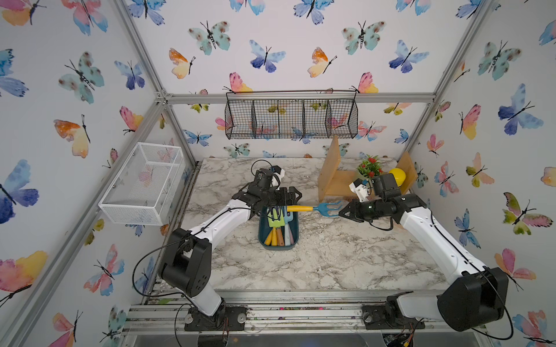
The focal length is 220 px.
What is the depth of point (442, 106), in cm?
93.5
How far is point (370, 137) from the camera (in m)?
1.16
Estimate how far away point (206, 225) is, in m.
0.51
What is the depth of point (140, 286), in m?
0.84
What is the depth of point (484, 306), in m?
0.43
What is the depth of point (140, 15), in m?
0.74
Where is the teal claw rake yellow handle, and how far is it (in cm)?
(274, 232), 91.9 cm
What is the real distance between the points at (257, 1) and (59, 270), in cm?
92.4
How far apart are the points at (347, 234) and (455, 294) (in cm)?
54.1
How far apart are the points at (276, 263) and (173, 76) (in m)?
0.88
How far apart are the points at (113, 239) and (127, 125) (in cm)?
40.6
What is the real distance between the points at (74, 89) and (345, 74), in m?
0.91
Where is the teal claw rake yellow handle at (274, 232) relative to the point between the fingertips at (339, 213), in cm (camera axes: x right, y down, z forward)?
-24.6, 9.5, 11.9
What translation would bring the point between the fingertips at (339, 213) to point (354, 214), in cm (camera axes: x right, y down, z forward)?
2.1, -1.1, -10.9
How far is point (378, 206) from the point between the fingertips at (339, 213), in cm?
16.6
